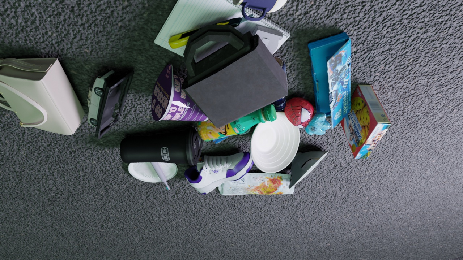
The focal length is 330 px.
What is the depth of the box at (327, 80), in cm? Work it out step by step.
Edges: (326, 37), (337, 123)
True size ≈ 21.4 cm
Size in pixels = √((337 − 326)² + (123 − 37)²) = 87 px
Depth = focal length × true size ÷ size in pixels = 330 × 21.4 ÷ 87 = 81.2 cm
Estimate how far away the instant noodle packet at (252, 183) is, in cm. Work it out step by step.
Edges: (218, 188), (294, 186)
True size ≈ 27.0 cm
Size in pixels = √((294 − 218)² + (188 − 186)²) = 76 px
Depth = focal length × true size ÷ size in pixels = 330 × 27.0 ÷ 76 = 117.2 cm
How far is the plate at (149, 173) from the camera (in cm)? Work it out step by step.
Edges: (128, 171), (177, 172)
True size ≈ 15.8 cm
Size in pixels = √((177 − 128)² + (172 − 171)²) = 49 px
Depth = focal length × true size ÷ size in pixels = 330 × 15.8 ÷ 49 = 106.4 cm
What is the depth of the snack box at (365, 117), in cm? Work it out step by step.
Edges: (370, 85), (356, 158)
True size ≈ 20.0 cm
Size in pixels = √((370 − 356)² + (158 − 85)²) = 74 px
Depth = focal length × true size ÷ size in pixels = 330 × 20.0 ÷ 74 = 89.2 cm
